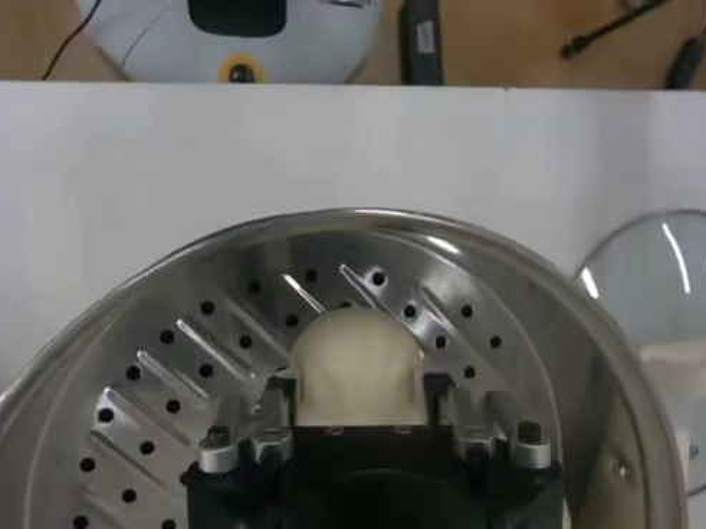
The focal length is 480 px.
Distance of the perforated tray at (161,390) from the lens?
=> 217 millimetres
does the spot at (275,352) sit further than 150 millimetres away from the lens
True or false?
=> True
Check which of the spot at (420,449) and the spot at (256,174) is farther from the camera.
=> The spot at (256,174)
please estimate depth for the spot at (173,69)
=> 832 millimetres
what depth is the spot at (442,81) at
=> 1148 millimetres
